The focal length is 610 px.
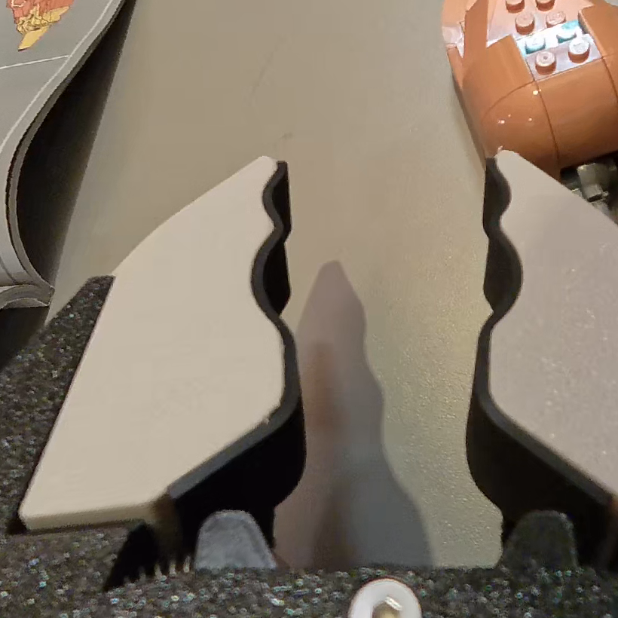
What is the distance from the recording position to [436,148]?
17.2cm

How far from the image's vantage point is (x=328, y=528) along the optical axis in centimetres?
15.6

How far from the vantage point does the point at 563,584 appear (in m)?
0.05

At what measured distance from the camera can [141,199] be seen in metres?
0.21

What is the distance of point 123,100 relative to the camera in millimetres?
227

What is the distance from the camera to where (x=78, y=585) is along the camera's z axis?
64 mm

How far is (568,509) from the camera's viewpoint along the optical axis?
2.65 inches

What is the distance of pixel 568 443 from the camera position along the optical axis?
0.223 feet

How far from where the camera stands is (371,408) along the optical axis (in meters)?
0.16
